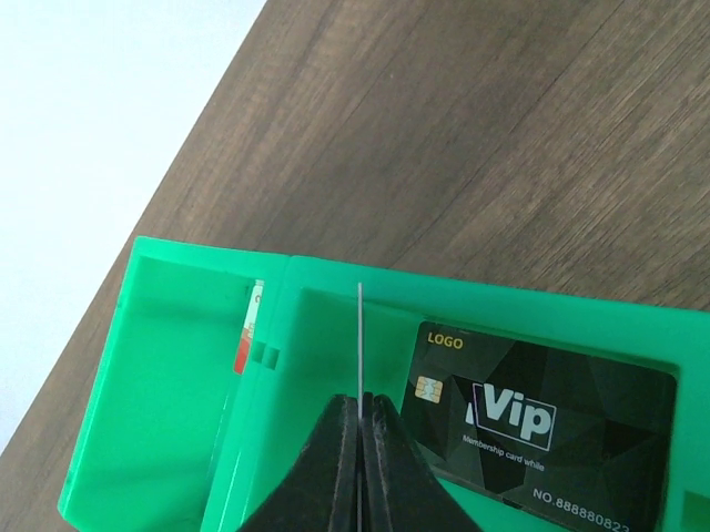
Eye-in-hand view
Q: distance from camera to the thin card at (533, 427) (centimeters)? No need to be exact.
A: From where the picture was taken, the thin card at (533, 427) is about 15 cm away.
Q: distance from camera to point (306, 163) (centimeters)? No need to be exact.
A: From where the picture was taken, point (306, 163) is about 28 cm away.
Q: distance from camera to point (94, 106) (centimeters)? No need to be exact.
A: From where the picture was taken, point (94, 106) is about 34 cm away.
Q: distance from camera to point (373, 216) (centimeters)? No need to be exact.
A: From where the picture was taken, point (373, 216) is about 23 cm away.
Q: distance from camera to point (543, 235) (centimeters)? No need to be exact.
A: From where the picture was taken, point (543, 235) is about 18 cm away.
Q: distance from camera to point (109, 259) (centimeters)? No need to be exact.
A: From where the picture was taken, point (109, 259) is about 42 cm away.
